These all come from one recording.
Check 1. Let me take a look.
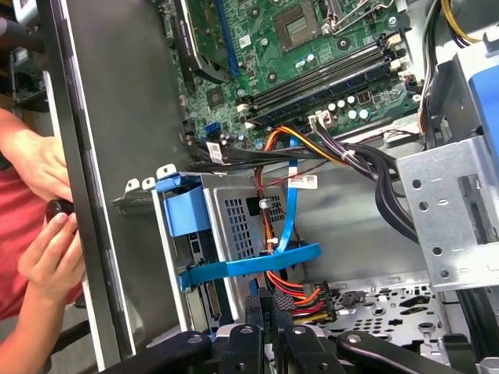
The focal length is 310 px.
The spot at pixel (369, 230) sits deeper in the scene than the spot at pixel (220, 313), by 10 centimetres.
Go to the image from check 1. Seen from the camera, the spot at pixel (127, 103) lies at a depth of 29 centimetres.
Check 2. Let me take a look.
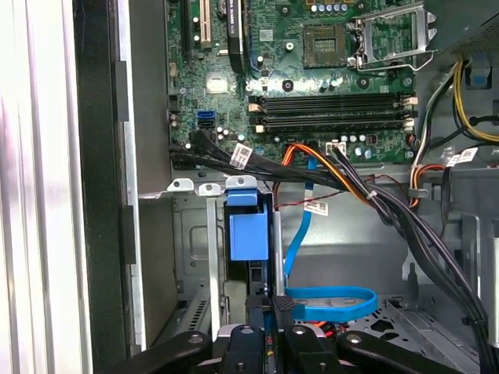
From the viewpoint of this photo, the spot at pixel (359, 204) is 33 centimetres away.
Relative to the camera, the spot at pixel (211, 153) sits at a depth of 26 centimetres.
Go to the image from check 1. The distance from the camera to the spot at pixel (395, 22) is 27 centimetres.
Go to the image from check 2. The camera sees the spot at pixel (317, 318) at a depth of 17 centimetres.
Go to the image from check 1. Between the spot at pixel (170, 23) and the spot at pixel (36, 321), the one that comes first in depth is the spot at pixel (170, 23).
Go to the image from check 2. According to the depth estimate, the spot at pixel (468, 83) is 32 centimetres from the camera.
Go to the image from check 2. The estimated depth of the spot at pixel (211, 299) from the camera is 18 centimetres.
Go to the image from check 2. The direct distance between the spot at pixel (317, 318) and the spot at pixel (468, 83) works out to 30 centimetres.
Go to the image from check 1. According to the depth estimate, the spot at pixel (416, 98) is 26 centimetres from the camera.
